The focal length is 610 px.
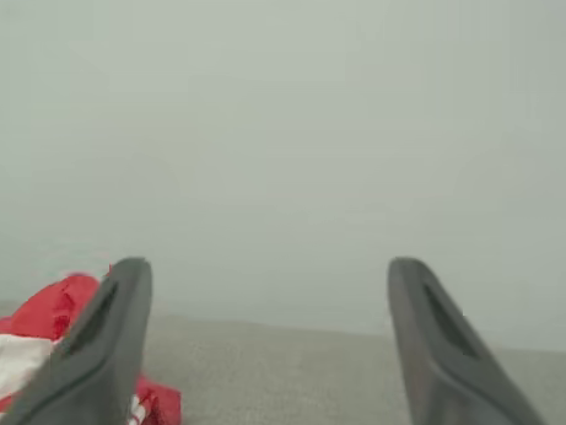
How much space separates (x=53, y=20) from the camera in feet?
2.114

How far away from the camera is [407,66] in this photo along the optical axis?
23.58 inches

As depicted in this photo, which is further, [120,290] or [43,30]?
[43,30]

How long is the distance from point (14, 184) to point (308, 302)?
37.9 cm

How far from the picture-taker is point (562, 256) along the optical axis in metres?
0.629

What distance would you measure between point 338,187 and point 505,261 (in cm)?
19.3

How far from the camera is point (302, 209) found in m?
0.661

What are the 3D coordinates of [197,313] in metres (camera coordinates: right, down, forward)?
(-0.105, 0.123, 0.723)

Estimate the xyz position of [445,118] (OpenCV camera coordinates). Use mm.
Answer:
(161, -93, 608)

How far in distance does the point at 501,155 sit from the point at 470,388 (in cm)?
57.1

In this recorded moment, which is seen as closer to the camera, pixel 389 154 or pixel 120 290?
pixel 120 290

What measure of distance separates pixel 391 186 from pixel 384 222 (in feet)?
0.135

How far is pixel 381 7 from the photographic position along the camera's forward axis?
0.587 m

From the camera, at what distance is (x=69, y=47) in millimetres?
651

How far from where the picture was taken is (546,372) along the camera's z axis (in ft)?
1.414

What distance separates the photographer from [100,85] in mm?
657

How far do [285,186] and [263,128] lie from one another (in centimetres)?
6.7

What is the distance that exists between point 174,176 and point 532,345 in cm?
44.0

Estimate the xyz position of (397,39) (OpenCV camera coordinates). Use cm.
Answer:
(11.0, -16.7, 59.3)

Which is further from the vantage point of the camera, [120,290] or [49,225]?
[49,225]

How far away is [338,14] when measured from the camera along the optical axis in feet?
1.952
